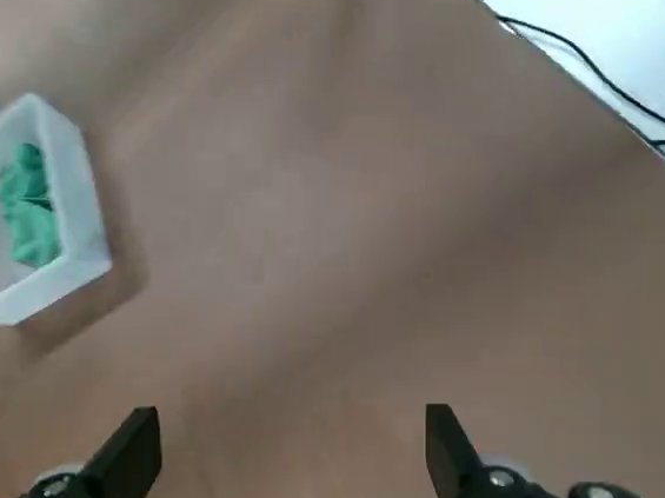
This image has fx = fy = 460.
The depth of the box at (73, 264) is 65 cm.
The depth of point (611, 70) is 52 cm.
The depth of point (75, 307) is 72 cm.
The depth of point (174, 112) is 74 cm.
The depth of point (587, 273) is 48 cm.
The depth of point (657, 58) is 50 cm.
